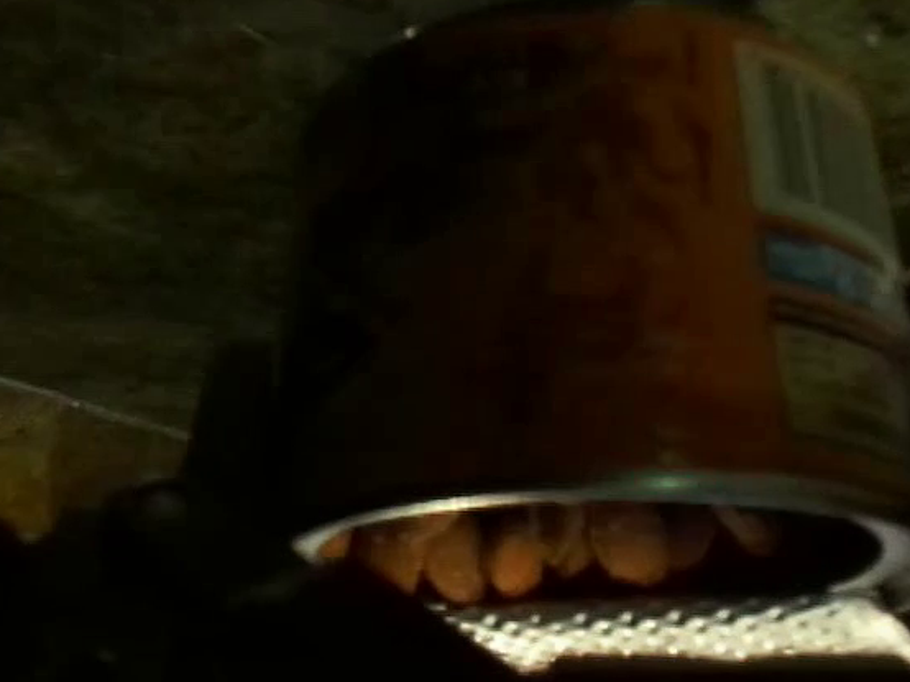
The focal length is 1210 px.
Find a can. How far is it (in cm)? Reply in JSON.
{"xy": [597, 314], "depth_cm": 12.2}
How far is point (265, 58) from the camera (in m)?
0.253
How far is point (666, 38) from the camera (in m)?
0.137
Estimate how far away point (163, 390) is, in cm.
42.6
